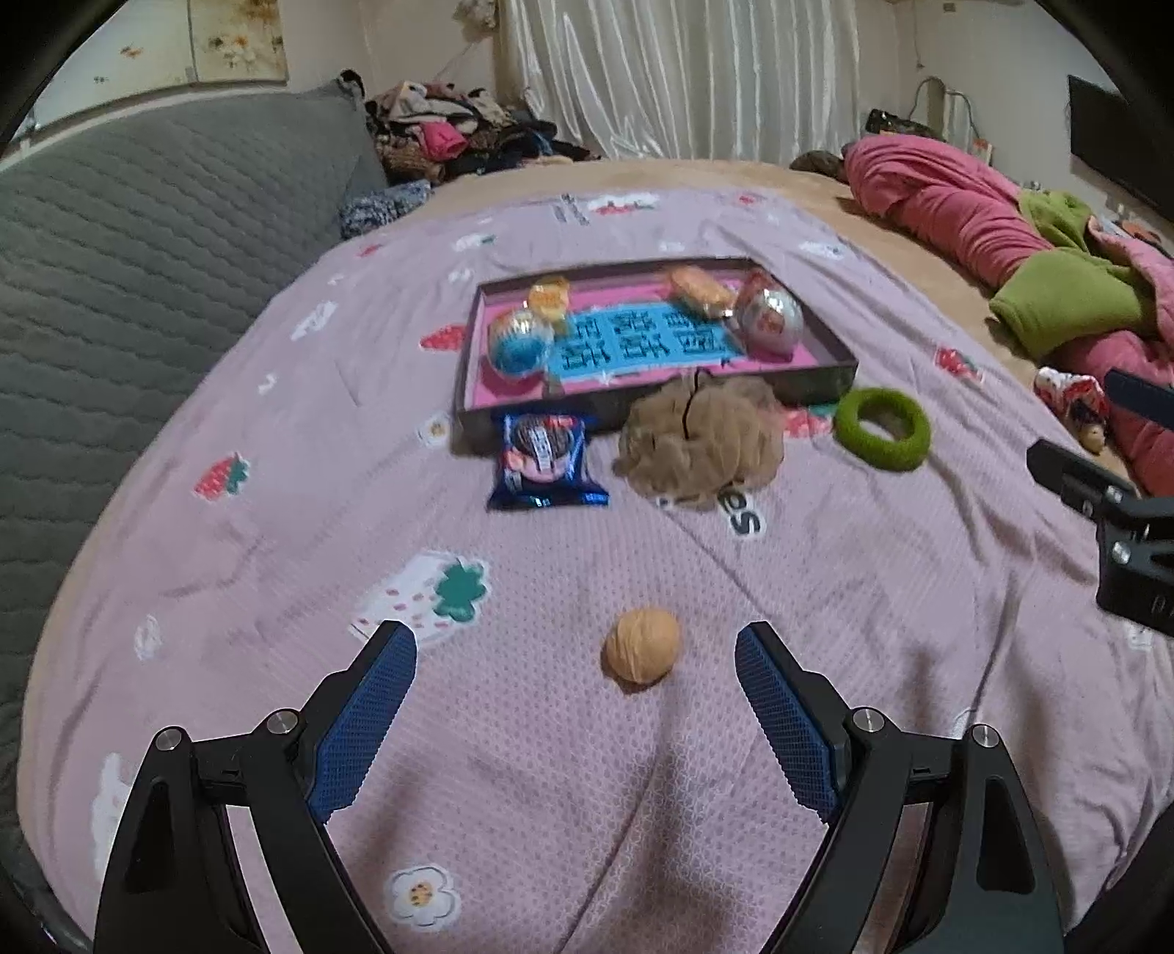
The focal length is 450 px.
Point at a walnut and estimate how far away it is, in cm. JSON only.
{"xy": [641, 646], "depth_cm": 18.3}
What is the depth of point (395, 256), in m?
0.621
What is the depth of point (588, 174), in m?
1.065
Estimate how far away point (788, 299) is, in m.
0.322
